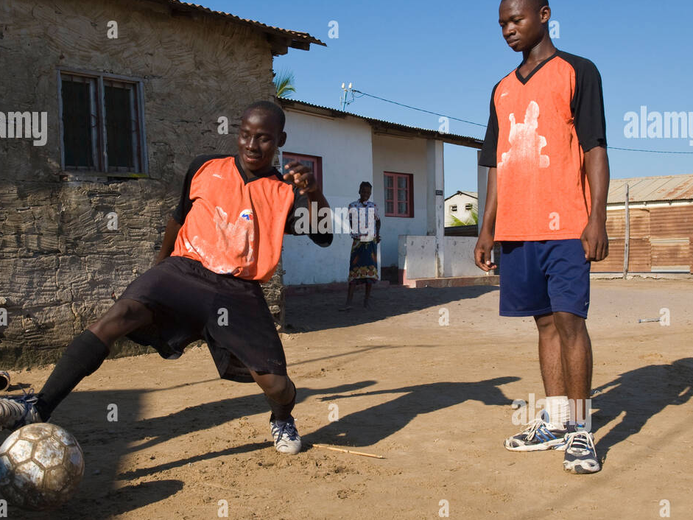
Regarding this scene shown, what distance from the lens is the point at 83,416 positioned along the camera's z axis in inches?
183

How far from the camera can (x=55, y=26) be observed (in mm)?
6773

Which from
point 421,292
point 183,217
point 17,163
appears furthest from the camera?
point 421,292

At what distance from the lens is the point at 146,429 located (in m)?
4.28

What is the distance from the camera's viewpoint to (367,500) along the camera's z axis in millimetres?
3003

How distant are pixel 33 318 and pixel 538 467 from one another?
16.2 ft

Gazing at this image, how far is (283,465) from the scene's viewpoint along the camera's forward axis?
139 inches

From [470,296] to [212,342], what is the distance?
9631 mm

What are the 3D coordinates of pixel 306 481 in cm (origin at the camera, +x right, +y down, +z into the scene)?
(-18, 102, 327)

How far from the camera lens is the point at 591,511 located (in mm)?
2845

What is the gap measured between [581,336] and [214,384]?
3.24m

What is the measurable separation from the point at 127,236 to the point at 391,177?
36.3 ft

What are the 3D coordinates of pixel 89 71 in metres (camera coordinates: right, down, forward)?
(-2.55, -1.88, 7.03)

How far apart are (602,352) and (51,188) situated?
216 inches

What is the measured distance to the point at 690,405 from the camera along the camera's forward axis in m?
4.67

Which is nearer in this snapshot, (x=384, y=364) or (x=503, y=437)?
(x=503, y=437)

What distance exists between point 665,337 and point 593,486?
5.22 m

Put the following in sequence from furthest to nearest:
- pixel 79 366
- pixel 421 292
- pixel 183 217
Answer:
pixel 421 292 → pixel 183 217 → pixel 79 366

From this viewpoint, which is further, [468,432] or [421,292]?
[421,292]

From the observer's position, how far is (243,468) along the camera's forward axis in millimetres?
3464

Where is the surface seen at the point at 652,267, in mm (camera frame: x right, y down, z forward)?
(8630, 216, 20247)

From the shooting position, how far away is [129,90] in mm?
7441

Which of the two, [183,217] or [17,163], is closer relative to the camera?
[183,217]
